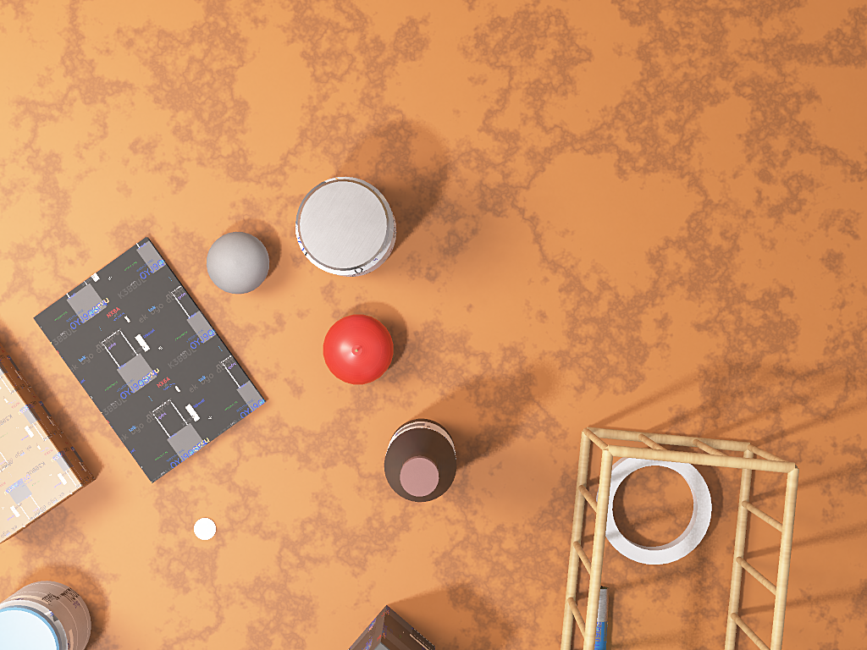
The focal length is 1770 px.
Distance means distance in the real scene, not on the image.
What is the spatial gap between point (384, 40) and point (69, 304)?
37.0 centimetres

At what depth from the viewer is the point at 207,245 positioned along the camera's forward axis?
1595 mm

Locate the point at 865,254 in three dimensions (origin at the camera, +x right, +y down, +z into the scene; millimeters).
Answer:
(390, -64, 1595)

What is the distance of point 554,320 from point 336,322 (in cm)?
19.8

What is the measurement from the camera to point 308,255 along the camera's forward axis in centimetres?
147.9

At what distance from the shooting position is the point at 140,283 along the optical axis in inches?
62.42

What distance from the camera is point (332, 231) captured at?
1.461 m

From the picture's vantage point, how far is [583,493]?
1532 mm

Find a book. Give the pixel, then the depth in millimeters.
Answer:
[149,360], 1586 millimeters

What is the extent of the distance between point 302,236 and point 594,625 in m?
0.395

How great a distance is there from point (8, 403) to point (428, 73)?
473 mm

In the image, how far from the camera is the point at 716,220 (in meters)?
1.595

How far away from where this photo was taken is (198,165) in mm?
1594

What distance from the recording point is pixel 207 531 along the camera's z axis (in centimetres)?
159.7

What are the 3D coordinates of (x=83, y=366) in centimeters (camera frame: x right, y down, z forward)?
(-31.4, 3.7, 158.7)
